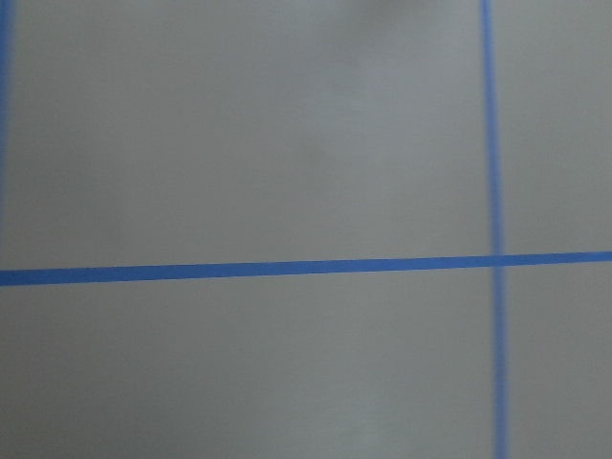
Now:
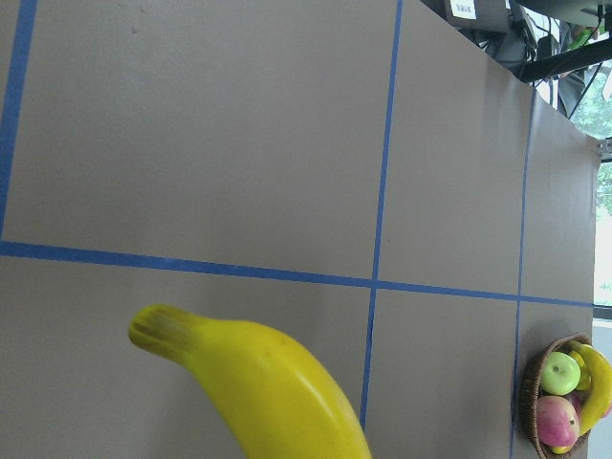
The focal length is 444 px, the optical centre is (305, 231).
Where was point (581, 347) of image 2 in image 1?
out of view
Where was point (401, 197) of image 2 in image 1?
out of view
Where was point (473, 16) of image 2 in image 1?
out of view
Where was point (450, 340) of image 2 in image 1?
out of view
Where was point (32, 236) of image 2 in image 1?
[416, 252]
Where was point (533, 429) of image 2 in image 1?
out of view
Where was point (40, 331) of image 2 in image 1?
[429, 325]
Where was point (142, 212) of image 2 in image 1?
[476, 222]
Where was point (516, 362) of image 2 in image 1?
out of view
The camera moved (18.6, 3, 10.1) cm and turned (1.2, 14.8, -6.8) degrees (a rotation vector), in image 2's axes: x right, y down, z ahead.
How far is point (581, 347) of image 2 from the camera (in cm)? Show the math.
In image 1: out of view, so can't triangulate
Estimated depth ≈ 84.6 cm
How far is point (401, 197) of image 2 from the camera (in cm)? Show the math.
In image 1: out of view, so can't triangulate
Estimated depth ≈ 58.6 cm
